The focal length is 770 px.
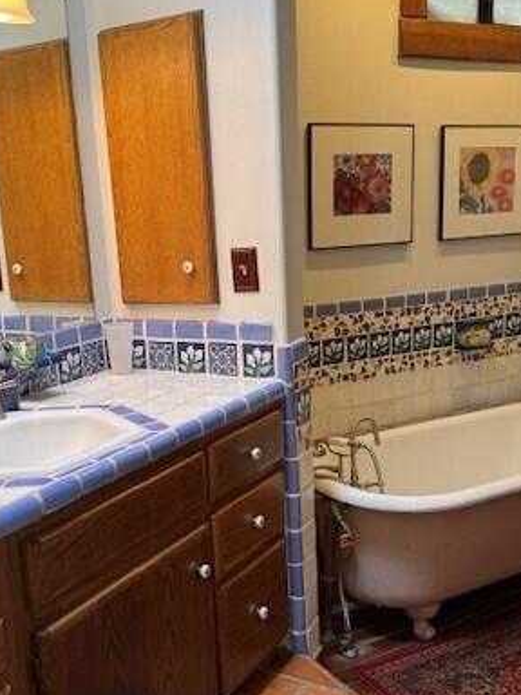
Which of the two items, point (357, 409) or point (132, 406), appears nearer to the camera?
point (132, 406)

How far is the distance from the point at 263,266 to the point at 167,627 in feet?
3.32

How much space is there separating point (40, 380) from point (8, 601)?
96cm

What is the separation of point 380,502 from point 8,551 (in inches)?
52.9

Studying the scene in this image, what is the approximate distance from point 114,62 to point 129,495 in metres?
1.35

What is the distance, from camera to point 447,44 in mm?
3139

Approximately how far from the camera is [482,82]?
328 centimetres

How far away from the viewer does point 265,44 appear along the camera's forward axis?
6.85 feet

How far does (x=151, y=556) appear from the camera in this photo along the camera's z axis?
170 centimetres

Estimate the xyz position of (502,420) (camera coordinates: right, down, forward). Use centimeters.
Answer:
(103, 32, 336)

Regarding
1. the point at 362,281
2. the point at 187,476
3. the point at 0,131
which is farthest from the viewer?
the point at 362,281

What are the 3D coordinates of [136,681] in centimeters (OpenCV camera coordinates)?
(-27, 73, 165)

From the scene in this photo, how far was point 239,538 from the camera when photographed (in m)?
2.03

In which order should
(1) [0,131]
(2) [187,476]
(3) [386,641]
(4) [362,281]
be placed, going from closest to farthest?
(2) [187,476] → (1) [0,131] → (3) [386,641] → (4) [362,281]

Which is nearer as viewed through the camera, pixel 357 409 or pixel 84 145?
pixel 84 145

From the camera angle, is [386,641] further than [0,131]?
Yes

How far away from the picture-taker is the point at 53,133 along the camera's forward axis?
2285 mm

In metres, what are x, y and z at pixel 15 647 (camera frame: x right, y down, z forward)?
(-0.44, 0.54, 1.34)

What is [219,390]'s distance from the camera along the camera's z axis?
2.12 m

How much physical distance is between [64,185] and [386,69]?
4.63ft

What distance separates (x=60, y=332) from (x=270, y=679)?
121cm

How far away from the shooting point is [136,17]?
227cm

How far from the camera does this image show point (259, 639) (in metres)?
2.15
